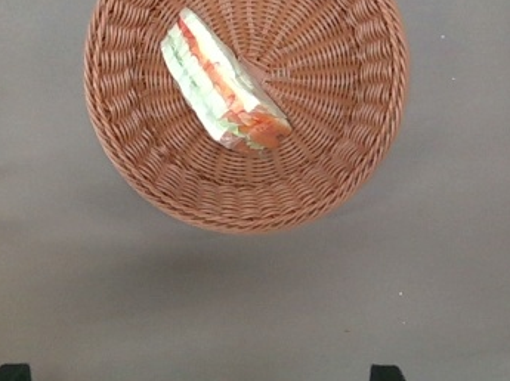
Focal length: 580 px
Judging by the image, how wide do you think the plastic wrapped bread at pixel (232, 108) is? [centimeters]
5.5 cm
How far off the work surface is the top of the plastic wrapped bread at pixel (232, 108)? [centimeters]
12.7 cm
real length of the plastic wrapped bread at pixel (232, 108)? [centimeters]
14.0 cm
